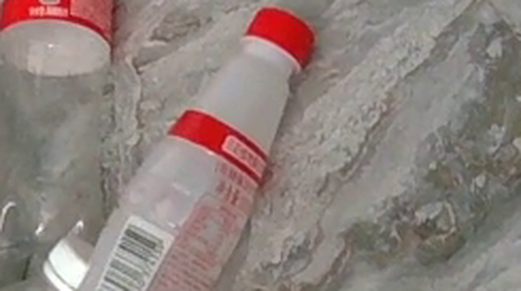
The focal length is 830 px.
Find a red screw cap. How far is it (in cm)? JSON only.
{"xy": [277, 26], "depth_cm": 37.0}
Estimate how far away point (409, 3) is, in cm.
36.4
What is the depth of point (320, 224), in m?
0.359
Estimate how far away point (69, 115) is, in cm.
44.7
